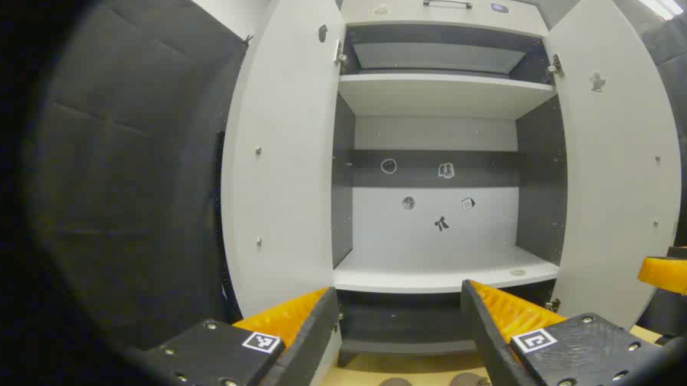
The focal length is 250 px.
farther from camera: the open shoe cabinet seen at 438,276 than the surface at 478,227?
No.

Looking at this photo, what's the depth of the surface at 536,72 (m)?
0.361 m.

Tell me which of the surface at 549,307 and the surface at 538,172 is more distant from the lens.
The surface at 538,172.

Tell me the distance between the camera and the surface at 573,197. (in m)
0.292 m.

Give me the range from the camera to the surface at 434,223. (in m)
0.584 m.

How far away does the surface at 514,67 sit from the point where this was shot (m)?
0.453 m.

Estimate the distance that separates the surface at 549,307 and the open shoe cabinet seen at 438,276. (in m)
0.270 m.

